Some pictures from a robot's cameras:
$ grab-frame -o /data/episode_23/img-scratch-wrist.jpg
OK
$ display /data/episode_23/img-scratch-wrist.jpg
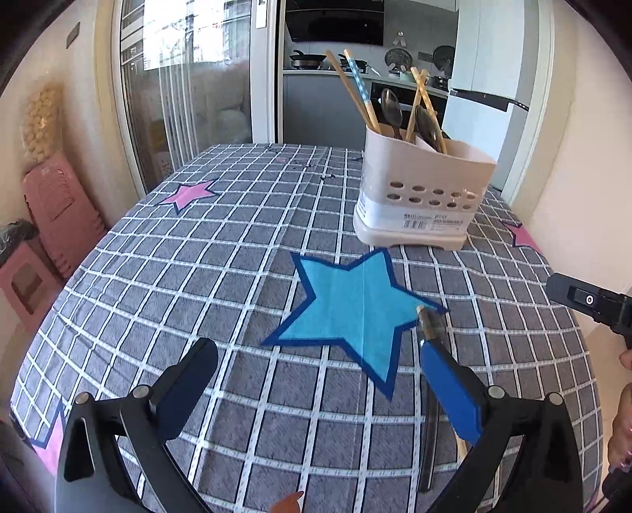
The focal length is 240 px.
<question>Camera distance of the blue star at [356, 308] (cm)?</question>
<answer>Roughly 22.2 cm</answer>
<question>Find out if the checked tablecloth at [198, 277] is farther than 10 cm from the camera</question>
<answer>Yes</answer>
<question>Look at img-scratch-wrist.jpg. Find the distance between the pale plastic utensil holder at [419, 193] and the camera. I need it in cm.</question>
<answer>Roughly 23.4 cm</answer>
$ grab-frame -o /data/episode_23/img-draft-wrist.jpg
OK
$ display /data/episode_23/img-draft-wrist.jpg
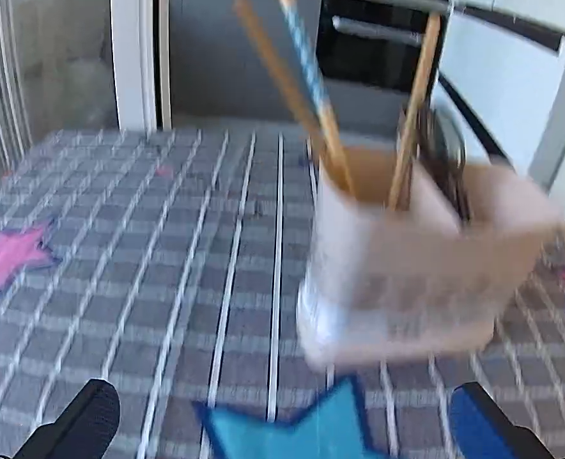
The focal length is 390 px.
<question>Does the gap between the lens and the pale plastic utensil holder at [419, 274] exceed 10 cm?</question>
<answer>Yes</answer>
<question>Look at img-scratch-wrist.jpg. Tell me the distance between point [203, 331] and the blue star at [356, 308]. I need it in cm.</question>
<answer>Roughly 14.1 cm</answer>
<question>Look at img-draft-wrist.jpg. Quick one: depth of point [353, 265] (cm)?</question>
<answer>Roughly 20.5 cm</answer>
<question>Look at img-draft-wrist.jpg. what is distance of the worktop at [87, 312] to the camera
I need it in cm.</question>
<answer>Roughly 27.8 cm</answer>
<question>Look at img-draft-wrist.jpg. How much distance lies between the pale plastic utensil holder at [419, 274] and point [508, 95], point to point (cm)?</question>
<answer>Roughly 70.1 cm</answer>
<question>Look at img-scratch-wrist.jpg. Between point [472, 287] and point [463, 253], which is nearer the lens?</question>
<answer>Point [472, 287]</answer>
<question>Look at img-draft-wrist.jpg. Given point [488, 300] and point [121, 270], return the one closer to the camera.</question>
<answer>Point [488, 300]</answer>
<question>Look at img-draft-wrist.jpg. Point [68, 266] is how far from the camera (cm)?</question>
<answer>Roughly 31.7 cm</answer>
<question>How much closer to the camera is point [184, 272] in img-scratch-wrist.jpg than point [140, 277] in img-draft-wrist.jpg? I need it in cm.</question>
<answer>7.4 cm</answer>
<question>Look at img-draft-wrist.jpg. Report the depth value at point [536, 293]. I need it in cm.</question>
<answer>Roughly 33.6 cm</answer>
